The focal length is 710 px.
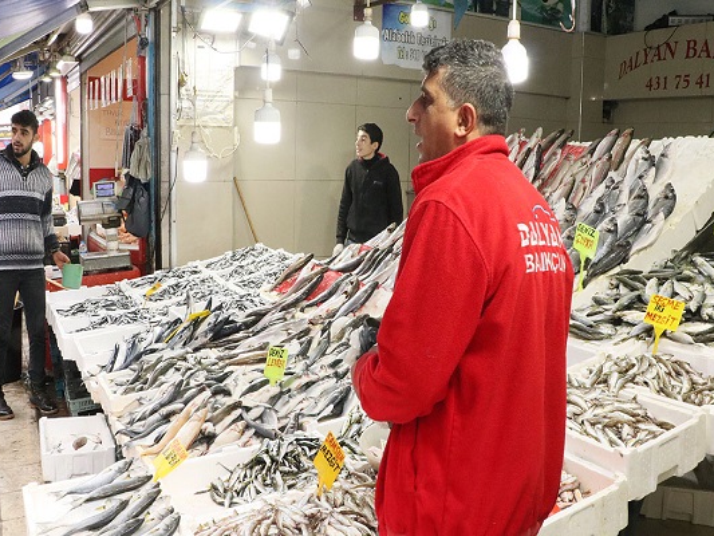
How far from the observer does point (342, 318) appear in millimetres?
4429

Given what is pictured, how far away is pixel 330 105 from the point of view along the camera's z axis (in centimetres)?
972

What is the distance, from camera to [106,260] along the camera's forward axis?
24.2 feet

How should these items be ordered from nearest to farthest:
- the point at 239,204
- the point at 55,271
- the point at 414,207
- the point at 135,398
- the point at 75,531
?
the point at 414,207 < the point at 75,531 < the point at 135,398 < the point at 55,271 < the point at 239,204

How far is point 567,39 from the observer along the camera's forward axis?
41.9 feet

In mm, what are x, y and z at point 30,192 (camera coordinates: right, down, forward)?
(-2816, -652, 6093)

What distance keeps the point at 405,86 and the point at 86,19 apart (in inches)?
177

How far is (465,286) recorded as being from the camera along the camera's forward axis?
1.61 m

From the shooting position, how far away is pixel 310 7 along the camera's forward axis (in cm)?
913

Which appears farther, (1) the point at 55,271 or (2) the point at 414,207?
(1) the point at 55,271

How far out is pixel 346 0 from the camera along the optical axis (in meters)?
9.36

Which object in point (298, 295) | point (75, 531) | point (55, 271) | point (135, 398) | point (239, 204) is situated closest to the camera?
point (75, 531)

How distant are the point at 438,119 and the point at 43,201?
5.38 m

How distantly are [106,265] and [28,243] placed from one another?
134cm

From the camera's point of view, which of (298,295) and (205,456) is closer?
(205,456)

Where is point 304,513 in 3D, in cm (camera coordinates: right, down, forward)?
(-19, 87, 252)

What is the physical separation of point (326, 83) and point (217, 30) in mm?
2587

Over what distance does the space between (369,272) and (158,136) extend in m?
3.80

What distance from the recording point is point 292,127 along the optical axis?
9.44 metres

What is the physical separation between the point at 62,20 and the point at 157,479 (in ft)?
22.0

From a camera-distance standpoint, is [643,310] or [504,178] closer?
[504,178]

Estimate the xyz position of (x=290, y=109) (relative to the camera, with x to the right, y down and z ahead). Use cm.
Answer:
(-88, -209, 937)

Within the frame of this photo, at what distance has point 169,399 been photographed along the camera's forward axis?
3570mm
